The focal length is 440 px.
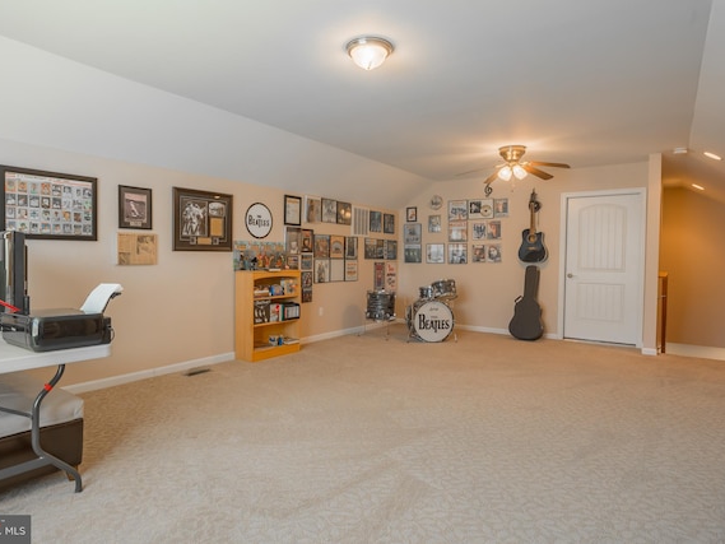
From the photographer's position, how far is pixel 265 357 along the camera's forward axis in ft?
16.9

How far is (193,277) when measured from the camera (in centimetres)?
472

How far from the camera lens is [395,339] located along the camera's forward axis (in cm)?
650

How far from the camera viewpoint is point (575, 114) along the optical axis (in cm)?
409

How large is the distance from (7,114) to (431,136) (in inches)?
148

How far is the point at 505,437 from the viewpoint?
3.06 meters

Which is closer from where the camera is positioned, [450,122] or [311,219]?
[450,122]

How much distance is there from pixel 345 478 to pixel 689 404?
3114mm

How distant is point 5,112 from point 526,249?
6.19 m

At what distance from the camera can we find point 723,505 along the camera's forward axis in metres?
2.27

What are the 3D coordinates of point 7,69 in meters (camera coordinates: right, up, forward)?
(-2.38, 1.36, 2.90)

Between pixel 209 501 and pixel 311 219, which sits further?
pixel 311 219

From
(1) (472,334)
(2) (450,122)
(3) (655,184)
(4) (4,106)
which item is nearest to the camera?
(4) (4,106)

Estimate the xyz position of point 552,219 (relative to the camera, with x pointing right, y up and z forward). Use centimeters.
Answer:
(281, 78, 665)

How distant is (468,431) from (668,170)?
521 centimetres

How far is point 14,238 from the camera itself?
88.5 inches

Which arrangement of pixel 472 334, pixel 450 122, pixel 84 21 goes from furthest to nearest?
pixel 472 334, pixel 450 122, pixel 84 21

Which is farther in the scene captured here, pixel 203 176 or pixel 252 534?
pixel 203 176

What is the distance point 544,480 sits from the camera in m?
2.47

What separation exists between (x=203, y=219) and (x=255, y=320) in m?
1.27

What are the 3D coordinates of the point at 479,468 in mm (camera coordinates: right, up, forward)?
(682, -1145, 2606)

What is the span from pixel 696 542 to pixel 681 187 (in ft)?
23.5

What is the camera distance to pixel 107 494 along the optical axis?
2225 mm
